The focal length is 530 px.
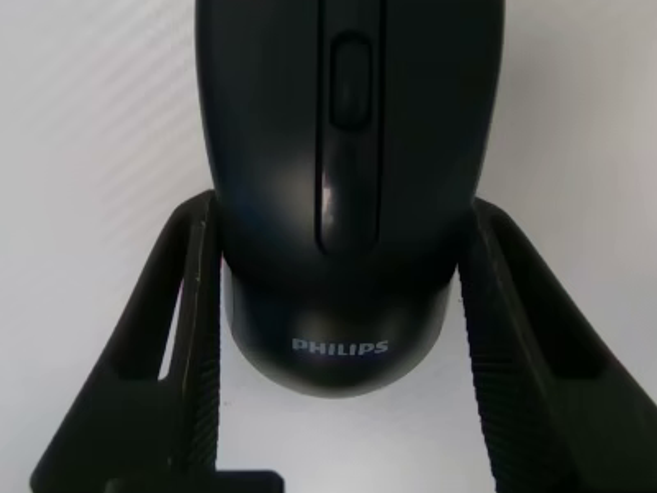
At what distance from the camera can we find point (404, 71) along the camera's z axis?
9.5 centimetres

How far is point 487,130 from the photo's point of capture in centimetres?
10.5

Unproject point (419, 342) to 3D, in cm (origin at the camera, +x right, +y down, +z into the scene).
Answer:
(1.9, 2.1, 11.7)

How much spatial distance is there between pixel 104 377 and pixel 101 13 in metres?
0.101

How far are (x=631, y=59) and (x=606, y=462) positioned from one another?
11.9 centimetres

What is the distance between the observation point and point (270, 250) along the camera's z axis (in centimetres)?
10.3

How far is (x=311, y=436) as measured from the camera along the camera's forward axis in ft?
0.643

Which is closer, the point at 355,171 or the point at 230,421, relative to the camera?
the point at 355,171

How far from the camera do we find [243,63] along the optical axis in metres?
0.094

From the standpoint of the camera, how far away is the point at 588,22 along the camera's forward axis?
0.141 m

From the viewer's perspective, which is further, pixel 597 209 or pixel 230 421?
pixel 230 421

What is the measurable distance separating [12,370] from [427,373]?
0.144 m

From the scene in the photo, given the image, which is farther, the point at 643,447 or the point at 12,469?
the point at 12,469

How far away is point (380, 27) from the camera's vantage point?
92 millimetres

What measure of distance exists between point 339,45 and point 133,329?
60mm

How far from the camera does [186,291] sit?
0.092 metres

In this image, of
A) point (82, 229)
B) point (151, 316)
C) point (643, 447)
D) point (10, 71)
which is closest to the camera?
point (643, 447)

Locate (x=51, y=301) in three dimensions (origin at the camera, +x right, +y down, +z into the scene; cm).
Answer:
(-9.0, 1.8, 16.7)

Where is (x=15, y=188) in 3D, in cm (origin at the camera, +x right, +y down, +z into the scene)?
(-9.3, -1.7, 15.1)

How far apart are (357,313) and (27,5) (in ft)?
0.380

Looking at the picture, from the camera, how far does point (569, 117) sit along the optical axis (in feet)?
0.498

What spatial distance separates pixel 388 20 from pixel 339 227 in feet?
0.123

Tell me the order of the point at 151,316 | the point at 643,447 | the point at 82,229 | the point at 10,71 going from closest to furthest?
the point at 643,447
the point at 151,316
the point at 10,71
the point at 82,229
